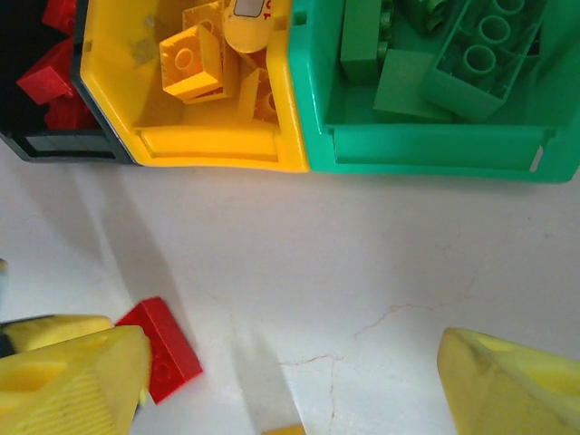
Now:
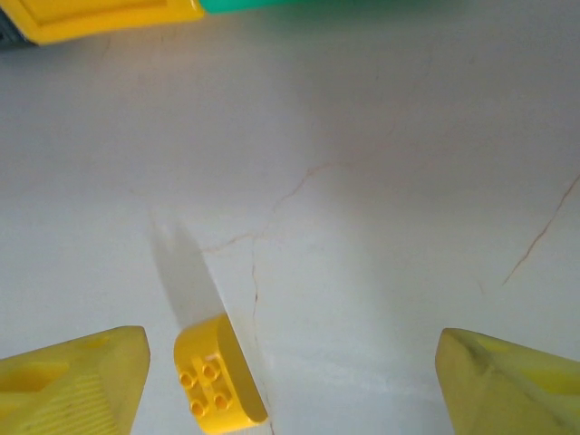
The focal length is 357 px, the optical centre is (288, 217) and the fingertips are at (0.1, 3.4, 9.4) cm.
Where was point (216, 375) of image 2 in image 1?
out of view
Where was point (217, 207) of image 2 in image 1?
[300, 326]
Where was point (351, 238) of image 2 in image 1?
[428, 374]
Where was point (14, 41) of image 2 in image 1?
[124, 161]
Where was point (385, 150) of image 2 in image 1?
[464, 301]
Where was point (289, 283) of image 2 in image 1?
[366, 406]
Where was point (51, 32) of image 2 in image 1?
[161, 161]
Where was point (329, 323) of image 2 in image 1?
out of view
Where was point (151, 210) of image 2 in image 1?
[234, 320]
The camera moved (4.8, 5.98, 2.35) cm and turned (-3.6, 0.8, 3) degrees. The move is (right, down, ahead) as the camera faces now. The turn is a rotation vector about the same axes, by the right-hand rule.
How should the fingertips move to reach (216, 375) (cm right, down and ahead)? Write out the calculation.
In image 1: out of view, so can't triangulate
Depth by eye: about 18.5 cm
Right of the camera = (x - centre x) * depth / focal length = (216 - 288) * 18.5 / 357 = -3.7 cm
Down from the camera = (y - centre y) * depth / focal length = (375 - 217) * 18.5 / 357 = 8.2 cm
From the fingertips = (right, down, depth) - fingertips = (-3.7, 8.2, 18.5) - (0.1, 3.4, 9.4) = (-3.8, 4.8, 9.1) cm
Between the fingers? no
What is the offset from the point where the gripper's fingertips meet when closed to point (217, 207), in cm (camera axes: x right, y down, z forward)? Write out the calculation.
In image 1: (300, 326)
Lens distortion: small
Corrected for the turn = (300, 326) rotated by (3.6, -0.8, -3) degrees = (300, 301)
Shift in y = 301 - 207 = 94 px
Pixels from centre = 301 - 217 = 84 px
Depth = (focal length * move down - pixels from centre * move ahead) / shift = (357 * 5.98 - 84 * 2.35) / 94 = (2134.86 - 197.4) / 94 = 1937.46 / 94 = 20.6 cm
Right of the camera = (x - centre x) * depth / focal length = (217 - 288) * 20.6 / 357 = -4.1 cm
Down from the camera = (y - centre y) * depth / focal length = (207 - 217) * 20.6 / 357 = -0.6 cm
From the fingertips = (right, down, depth) - fingertips = (-4.1, -0.6, 20.6) - (0.1, 3.4, 9.4) = (-4.2, -4.0, 11.2) cm
Between the fingers? no
